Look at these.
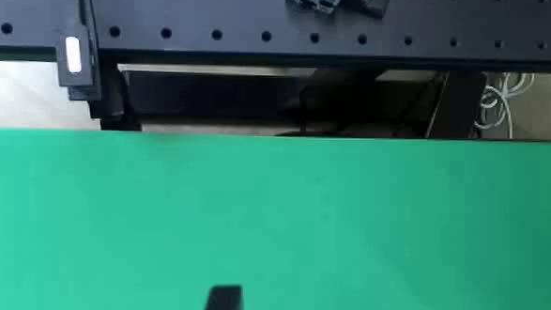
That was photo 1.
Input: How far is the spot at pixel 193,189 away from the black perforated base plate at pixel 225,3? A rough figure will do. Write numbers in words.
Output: Eleven centimetres.
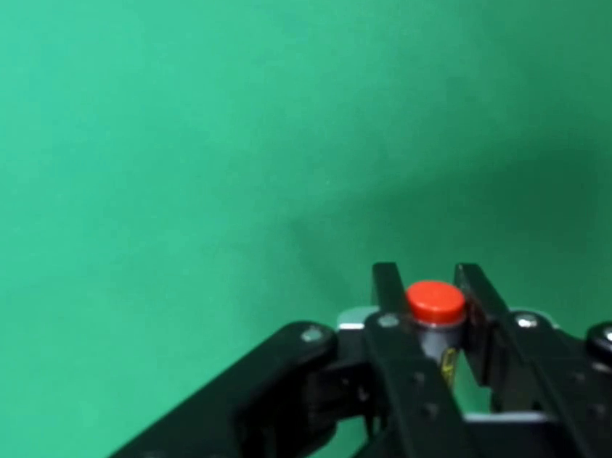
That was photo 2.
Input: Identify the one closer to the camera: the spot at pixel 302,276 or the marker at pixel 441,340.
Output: The marker at pixel 441,340.
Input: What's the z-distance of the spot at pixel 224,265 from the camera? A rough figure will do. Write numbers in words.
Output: Twenty-two centimetres.
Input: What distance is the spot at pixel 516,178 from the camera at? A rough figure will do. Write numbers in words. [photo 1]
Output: Forty-five centimetres.
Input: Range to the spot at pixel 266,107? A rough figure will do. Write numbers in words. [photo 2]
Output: Twenty-two centimetres.
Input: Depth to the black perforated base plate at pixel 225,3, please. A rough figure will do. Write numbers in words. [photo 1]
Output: Forty-three centimetres.
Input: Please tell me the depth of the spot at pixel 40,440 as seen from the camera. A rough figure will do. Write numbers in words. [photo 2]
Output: Twenty-two centimetres.
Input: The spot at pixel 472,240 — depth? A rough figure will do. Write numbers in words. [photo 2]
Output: Twenty-one centimetres.
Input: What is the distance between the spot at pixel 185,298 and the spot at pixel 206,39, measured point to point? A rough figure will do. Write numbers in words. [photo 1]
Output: Sixteen centimetres.
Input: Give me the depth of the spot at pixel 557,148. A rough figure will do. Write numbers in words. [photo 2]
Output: Twenty-one centimetres.
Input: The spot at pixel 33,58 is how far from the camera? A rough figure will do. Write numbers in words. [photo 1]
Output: Forty-four centimetres.
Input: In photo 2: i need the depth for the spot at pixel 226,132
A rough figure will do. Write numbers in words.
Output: Twenty-two centimetres.
